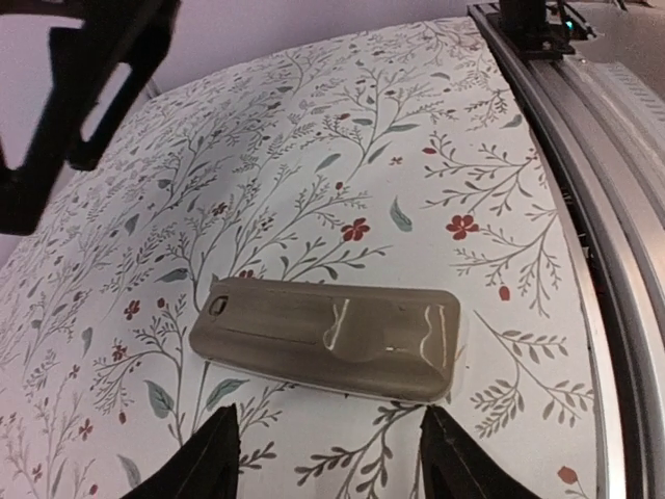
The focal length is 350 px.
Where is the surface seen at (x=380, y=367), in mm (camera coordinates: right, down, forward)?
(20, 47, 129)

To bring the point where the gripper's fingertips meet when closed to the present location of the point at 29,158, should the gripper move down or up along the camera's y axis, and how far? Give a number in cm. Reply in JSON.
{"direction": "up", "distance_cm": 7.3}

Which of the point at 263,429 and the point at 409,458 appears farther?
the point at 263,429

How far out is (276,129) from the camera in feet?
1.125

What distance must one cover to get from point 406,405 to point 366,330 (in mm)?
37

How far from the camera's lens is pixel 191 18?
1.990 ft

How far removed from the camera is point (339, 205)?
0.762ft

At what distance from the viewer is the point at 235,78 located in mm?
548

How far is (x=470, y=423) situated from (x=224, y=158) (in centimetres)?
31.0

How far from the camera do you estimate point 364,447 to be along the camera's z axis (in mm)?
127

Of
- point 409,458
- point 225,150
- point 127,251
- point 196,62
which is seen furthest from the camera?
point 196,62

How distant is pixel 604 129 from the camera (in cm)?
20.2

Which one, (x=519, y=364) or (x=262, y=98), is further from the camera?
(x=262, y=98)

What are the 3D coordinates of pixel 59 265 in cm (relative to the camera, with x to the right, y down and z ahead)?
(-30.3, 2.3, 31.8)

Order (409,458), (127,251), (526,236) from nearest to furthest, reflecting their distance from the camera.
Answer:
(409,458) < (526,236) < (127,251)

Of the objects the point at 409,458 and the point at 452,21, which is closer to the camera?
the point at 409,458

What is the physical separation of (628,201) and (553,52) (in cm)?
23.2

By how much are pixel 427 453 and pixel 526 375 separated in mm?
64

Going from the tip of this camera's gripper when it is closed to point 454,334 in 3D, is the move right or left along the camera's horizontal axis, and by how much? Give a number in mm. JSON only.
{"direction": "right", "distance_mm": 50}

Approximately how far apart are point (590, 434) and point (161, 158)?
0.474 meters

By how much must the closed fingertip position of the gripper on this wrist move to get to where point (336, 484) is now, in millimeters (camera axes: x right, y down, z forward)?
(2, 43, 25)

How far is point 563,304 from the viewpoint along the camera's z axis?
0.138m

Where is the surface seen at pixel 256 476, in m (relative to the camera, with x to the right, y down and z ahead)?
(-0.032, 0.100, 0.129)

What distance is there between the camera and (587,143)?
0.649ft

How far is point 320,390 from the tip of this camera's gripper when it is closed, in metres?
0.058

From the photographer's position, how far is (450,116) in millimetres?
267

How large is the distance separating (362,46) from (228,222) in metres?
0.367
